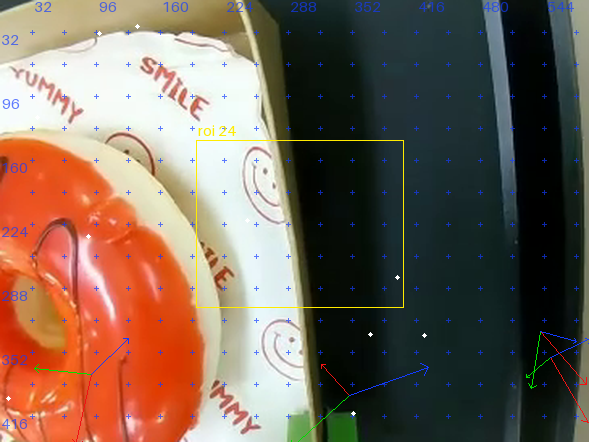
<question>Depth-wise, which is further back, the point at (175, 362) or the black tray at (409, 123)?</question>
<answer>the black tray at (409, 123)</answer>
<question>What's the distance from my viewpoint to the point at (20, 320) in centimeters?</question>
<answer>approx. 14.4 cm</answer>
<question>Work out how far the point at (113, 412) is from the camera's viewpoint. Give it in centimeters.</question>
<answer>approx. 12.7 cm</answer>
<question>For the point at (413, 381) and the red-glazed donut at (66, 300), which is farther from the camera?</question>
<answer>the point at (413, 381)</answer>
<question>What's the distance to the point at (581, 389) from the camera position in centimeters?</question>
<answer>approx. 14.3 cm</answer>
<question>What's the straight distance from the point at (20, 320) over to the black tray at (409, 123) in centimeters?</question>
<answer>approx. 11.5 cm</answer>
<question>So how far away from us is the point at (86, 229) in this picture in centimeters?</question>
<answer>approx. 11.9 cm</answer>
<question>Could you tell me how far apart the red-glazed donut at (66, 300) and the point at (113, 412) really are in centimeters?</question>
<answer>approx. 2.9 cm</answer>
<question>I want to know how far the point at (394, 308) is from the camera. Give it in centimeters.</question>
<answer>approx. 15.7 cm</answer>
